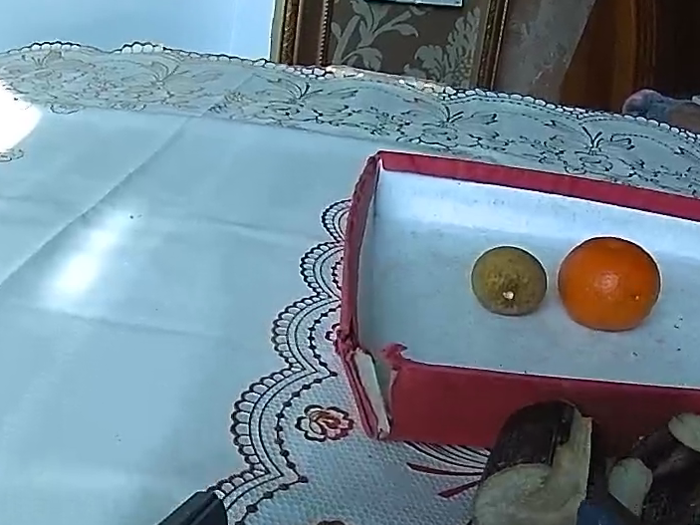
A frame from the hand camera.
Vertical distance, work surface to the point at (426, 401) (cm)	2
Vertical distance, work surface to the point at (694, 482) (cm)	3
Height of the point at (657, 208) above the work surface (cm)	3
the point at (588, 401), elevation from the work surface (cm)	3
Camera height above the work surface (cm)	15
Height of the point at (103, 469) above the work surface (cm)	0
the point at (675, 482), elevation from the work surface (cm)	3
